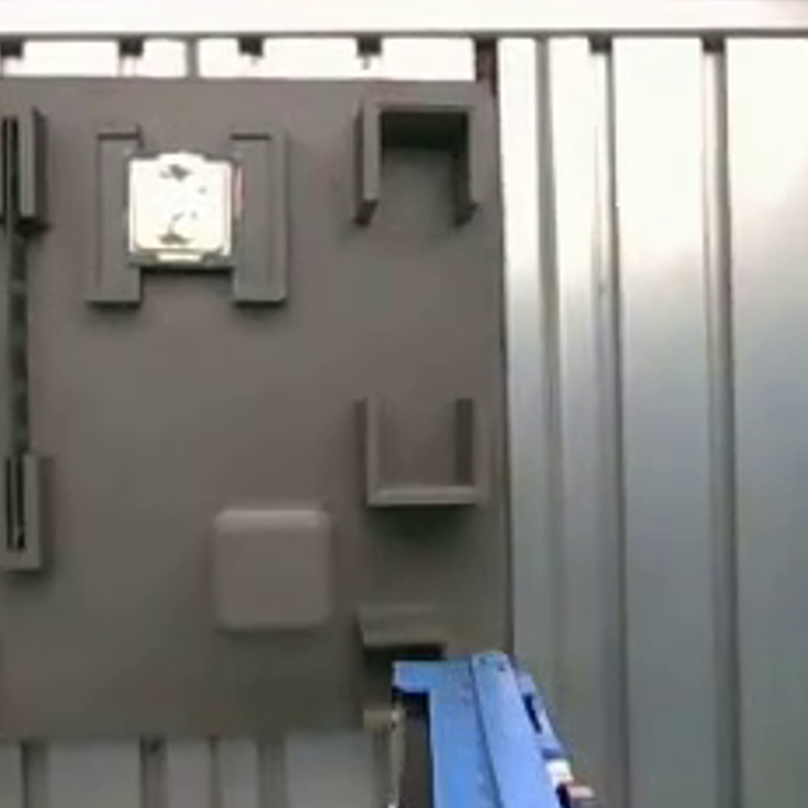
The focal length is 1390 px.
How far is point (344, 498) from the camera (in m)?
0.46
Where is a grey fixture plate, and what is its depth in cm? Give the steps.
Pixel: (194, 414)
Opposite edges: (185, 78), (185, 736)
Size in pixels = 736 - 78 = 658 px
Physical size ≈ 21.7 cm
Depth = focal length * physical size / size in pixels = 1390 * 21.7 / 658 = 45.8 cm
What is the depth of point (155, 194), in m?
0.44
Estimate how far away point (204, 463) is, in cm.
45.7
